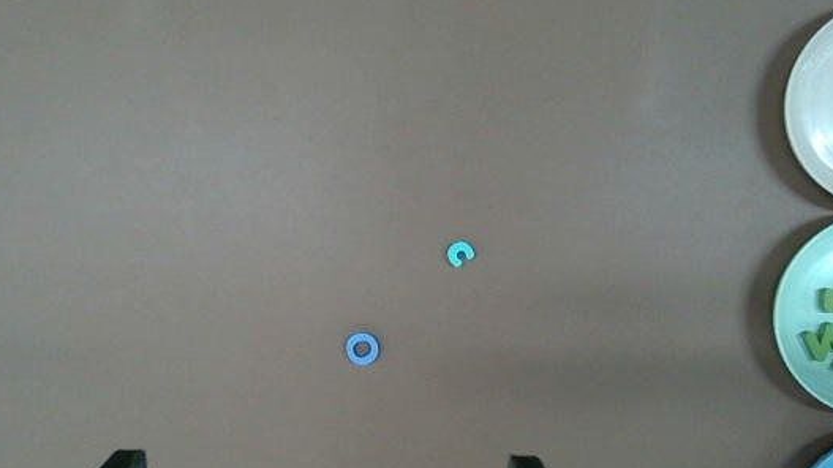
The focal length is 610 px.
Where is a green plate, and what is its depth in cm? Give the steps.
Location: (821, 329)
Edge pixels: (820, 233), (820, 400)
Apparent size = 400 - 233 = 167 px
Physical size ≈ 16.2 cm
Depth = focal length · physical size / apparent size = 610 · 16.2 / 167 = 59.2 cm
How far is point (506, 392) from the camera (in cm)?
62.2
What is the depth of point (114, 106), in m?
0.63
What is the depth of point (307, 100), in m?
0.62
